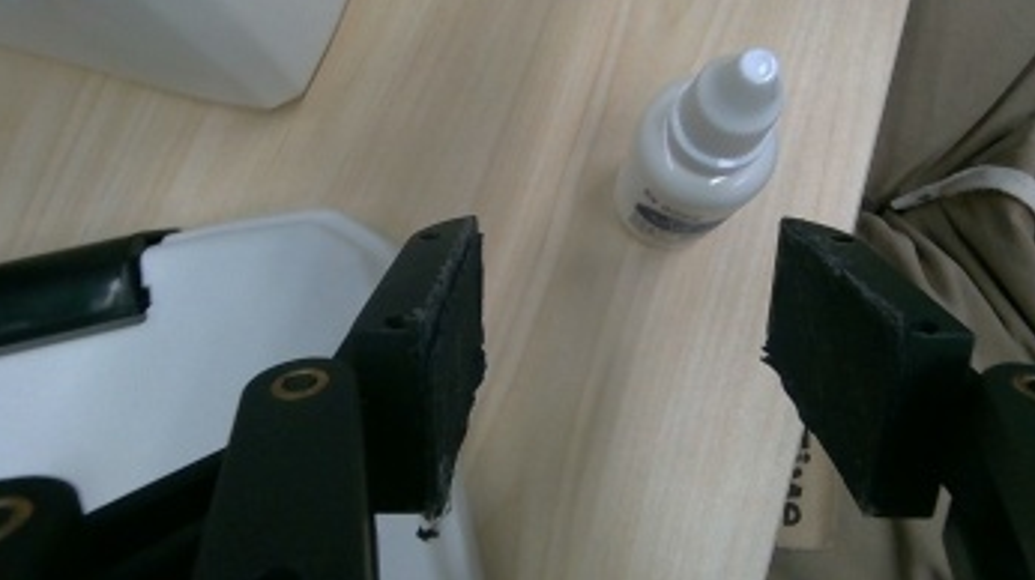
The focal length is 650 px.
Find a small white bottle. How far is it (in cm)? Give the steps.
Location: (695, 171)
Edge pixels: (668, 87), (739, 205)
Size in the image = √((739 - 668)² + (205 - 87)²) = 138 px
Actual size ≈ 2.9 cm
Depth = focal length × actual size / size in the image = 650 × 2.9 / 138 = 13.7 cm
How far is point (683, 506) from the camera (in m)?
0.17
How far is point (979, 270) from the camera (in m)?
0.30
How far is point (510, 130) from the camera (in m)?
0.19
